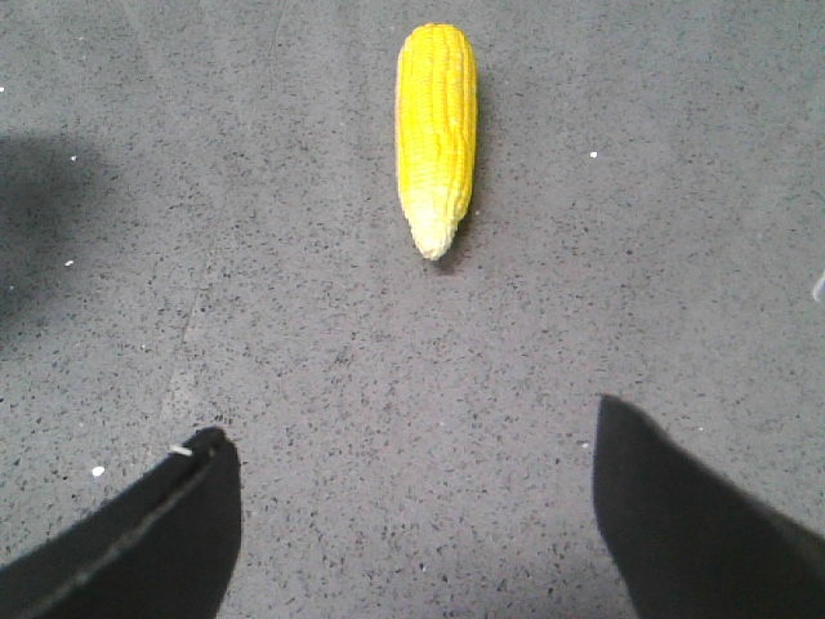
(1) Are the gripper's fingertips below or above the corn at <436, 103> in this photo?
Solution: below
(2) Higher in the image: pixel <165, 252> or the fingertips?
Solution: pixel <165, 252>
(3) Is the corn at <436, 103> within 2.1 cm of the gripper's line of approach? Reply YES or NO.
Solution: NO
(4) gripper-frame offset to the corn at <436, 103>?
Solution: right by 1.1 cm, then up by 4.5 cm, then forward by 28.4 cm
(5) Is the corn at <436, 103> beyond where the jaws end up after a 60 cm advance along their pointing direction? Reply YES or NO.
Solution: NO
